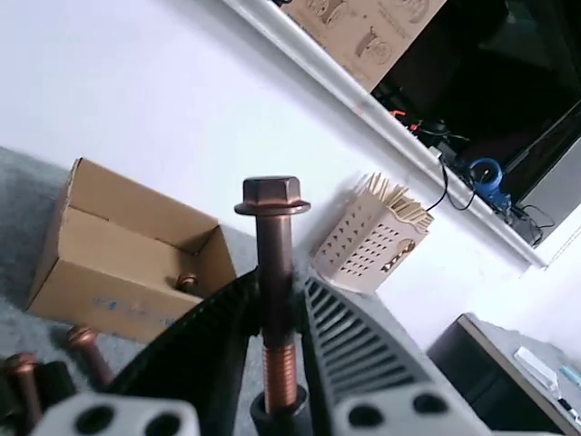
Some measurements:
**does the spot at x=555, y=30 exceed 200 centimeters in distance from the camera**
No

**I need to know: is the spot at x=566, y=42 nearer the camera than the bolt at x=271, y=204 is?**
No

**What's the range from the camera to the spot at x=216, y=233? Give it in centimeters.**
44 centimeters

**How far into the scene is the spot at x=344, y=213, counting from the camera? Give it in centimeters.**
71 centimeters

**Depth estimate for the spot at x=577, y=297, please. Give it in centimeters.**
158 centimeters

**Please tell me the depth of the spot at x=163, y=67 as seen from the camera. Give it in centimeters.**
44 centimeters

